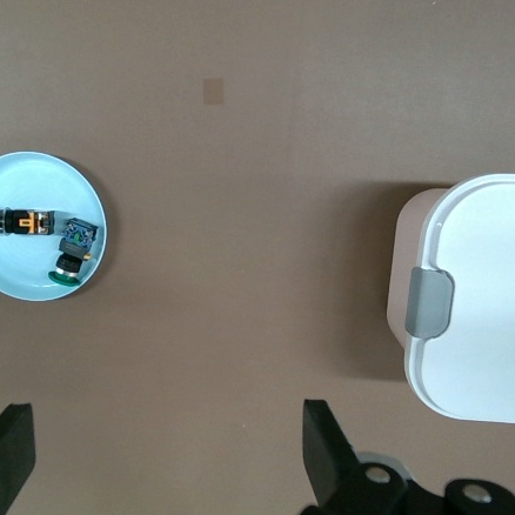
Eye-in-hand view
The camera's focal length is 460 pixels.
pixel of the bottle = not in the image
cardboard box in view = nope
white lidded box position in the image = (502, 292)
